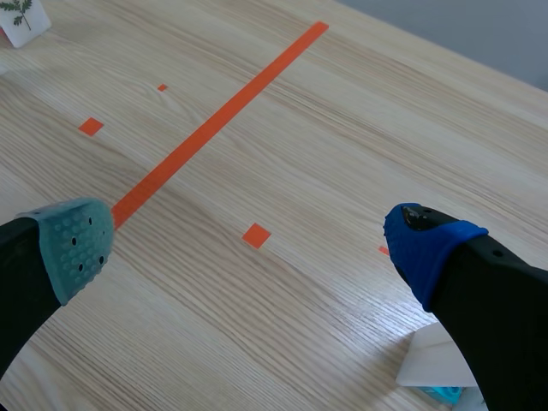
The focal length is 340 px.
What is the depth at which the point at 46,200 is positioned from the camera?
1.008 feet

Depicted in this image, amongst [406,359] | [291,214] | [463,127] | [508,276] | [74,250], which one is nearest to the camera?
[508,276]

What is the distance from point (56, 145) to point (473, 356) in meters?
0.390

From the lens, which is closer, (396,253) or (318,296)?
(396,253)

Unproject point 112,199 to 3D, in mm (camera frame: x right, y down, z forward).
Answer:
(-157, -4, 313)

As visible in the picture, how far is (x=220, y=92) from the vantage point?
1.289ft

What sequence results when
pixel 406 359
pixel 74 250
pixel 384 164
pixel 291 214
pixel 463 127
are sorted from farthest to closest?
pixel 463 127 > pixel 384 164 > pixel 291 214 > pixel 406 359 > pixel 74 250

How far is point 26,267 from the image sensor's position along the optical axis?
7.7 centimetres

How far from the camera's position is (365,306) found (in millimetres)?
285

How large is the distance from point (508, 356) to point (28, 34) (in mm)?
544

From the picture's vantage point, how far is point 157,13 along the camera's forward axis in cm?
45.7

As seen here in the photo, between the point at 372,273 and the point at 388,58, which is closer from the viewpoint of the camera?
the point at 372,273

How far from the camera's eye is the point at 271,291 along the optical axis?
0.934ft

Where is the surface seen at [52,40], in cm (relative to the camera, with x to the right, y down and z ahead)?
(-28.4, -20.5, 41.4)

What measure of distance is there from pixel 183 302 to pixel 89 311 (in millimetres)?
74

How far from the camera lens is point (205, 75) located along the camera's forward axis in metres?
0.405

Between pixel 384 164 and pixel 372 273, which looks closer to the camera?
pixel 372 273

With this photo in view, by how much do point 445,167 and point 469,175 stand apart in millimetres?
27

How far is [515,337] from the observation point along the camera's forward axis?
2.63 inches

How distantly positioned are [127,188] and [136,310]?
0.117 metres

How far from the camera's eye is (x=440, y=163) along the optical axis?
369 mm

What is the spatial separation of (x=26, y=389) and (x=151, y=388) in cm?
8.7

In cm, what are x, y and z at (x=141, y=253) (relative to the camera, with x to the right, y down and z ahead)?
(-12.0, 4.3, 29.1)
